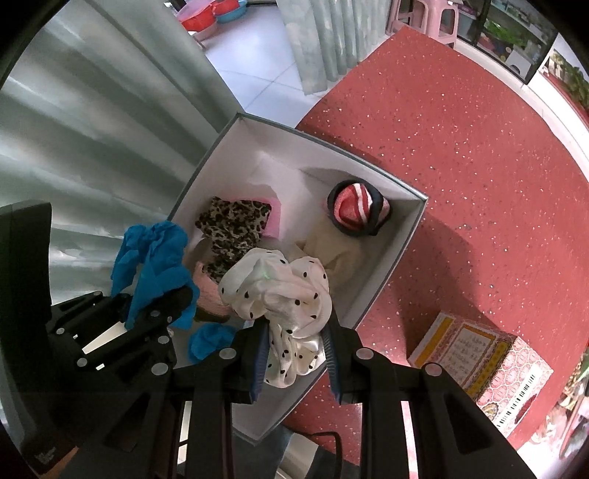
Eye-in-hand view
**Question:** need distance the spot at pixel [459, 278] to the red speckled counter at [478, 147]
A rough figure will do.
**Answer:** Estimated: 20 cm.

**Question:** need distance the spot at pixel [181, 225] to the spot at pixel [436, 231]
A rough figure will do.
**Answer:** Estimated: 30 cm.

**Question:** need distance the spot at pixel [106, 229] to the spot at pixel [358, 145]
A rough figure will do.
**Answer:** Estimated: 68 cm.

**Question:** need distance the spot at pixel [344, 391] to the spot at pixel [421, 157]
A rough figure will do.
**Answer:** Estimated: 30 cm.

**Question:** How far does the red speckled counter at [478, 147] lie from the point of view of this shot? A rough figure will do.
**Answer:** 23 cm.

**Question:** Check if the spot at pixel [358, 145] is closer to camera than the spot at pixel [344, 391].
**Answer:** nope

**Question:** From this vantage point, how far off is the spot at pixel [106, 229]? A rough figure will do.
**Answer:** The spot at pixel [106, 229] sits about 48 cm away.

**Question:** Depth reading at the spot at pixel [459, 278]? A rough figure will do.
**Answer:** It's roughly 23 cm from the lens.

